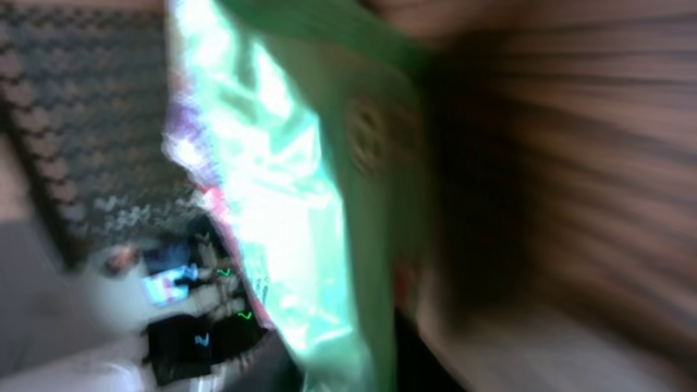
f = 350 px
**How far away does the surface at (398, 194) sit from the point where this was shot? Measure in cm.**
8

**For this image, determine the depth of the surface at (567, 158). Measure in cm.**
7

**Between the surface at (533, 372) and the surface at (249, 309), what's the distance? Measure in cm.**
48

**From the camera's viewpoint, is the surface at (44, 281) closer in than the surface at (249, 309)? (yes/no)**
No

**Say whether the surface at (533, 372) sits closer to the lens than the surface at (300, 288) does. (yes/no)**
No

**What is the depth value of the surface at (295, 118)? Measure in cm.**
6

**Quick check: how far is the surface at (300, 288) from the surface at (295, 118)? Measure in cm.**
3

